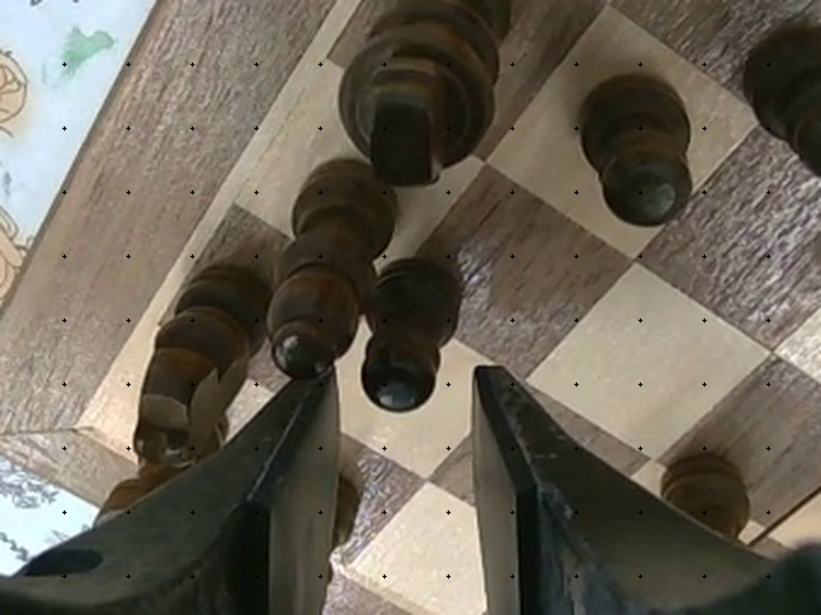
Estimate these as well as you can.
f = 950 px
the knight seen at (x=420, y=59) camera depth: 10 centimetres.
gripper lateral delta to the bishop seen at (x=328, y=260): Left by 1 centimetre.
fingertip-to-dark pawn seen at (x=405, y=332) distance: 1 centimetre.
